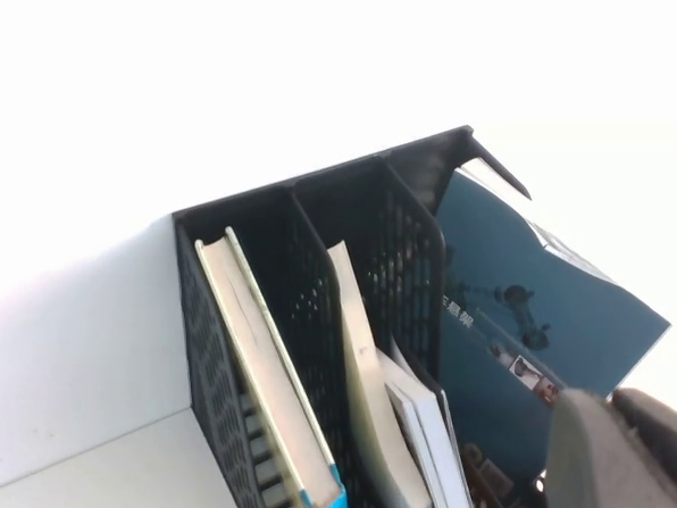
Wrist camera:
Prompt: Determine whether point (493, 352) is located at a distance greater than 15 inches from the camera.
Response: yes

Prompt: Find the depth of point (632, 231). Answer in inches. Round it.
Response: 37 inches

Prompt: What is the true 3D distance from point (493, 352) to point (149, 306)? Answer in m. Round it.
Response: 0.29 metres

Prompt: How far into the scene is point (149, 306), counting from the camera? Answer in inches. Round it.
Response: 22 inches

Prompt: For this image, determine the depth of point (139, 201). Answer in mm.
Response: 469 millimetres

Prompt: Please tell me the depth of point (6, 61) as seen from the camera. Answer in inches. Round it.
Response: 14 inches

